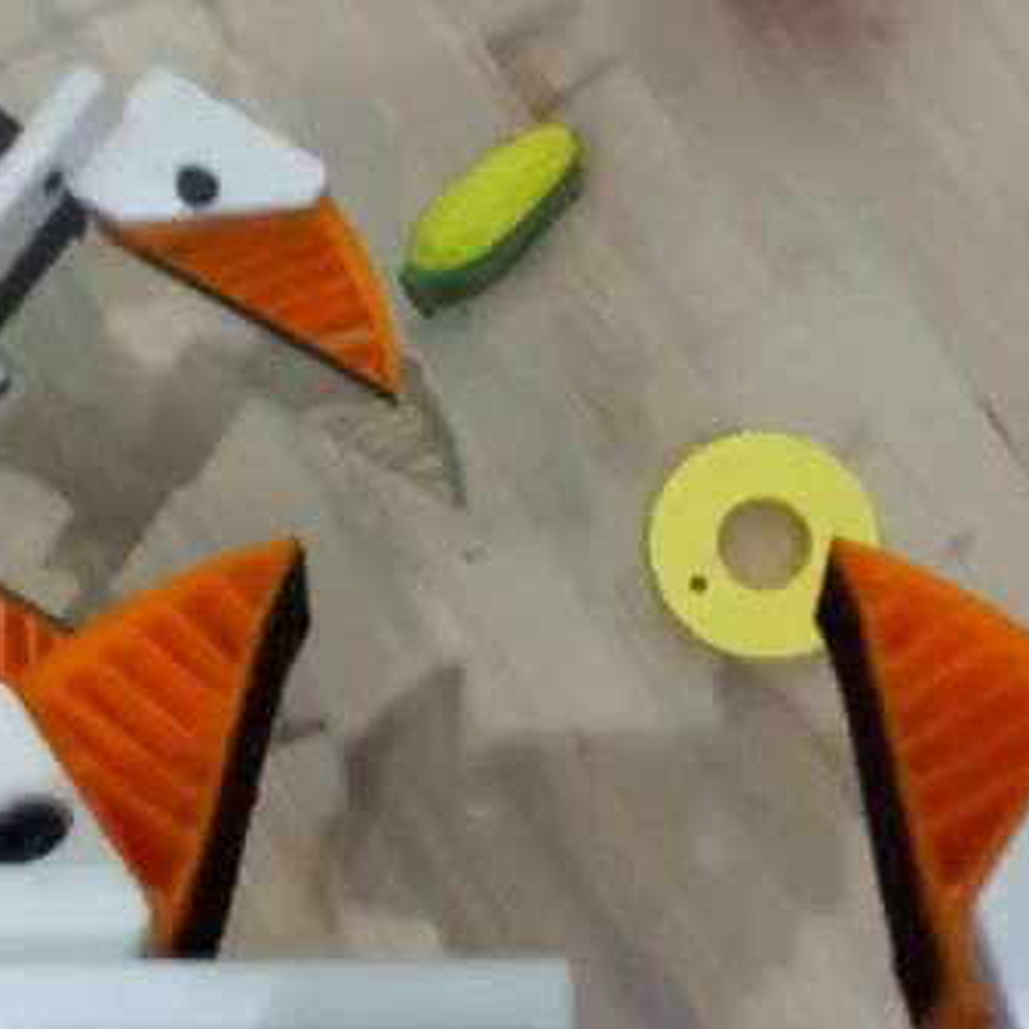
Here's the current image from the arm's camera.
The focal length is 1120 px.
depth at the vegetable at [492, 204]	0.44 metres
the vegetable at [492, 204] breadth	0.04 metres
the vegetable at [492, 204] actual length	0.09 metres
